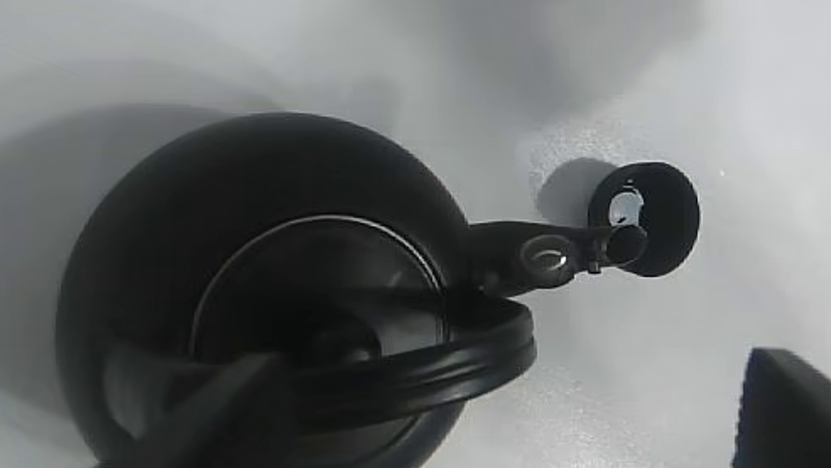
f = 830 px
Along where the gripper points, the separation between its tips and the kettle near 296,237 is 11.1 cm.
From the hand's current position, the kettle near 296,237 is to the left.
